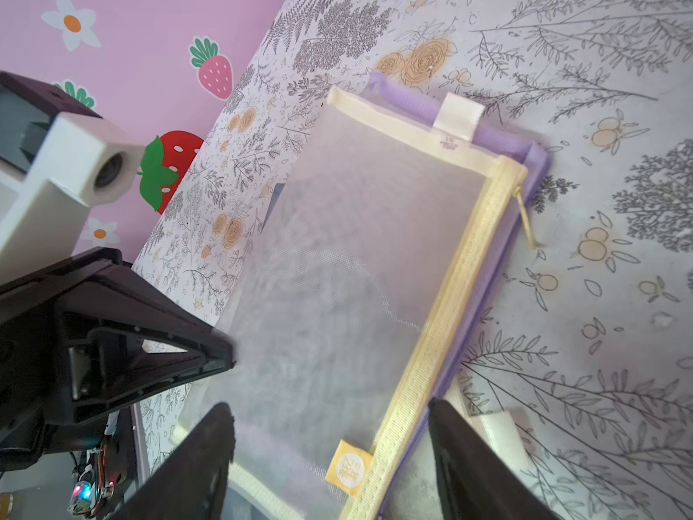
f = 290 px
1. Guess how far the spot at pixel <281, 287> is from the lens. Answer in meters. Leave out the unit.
0.189
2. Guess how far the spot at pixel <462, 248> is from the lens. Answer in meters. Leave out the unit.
0.162
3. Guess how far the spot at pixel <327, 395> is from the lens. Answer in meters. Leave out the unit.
0.167
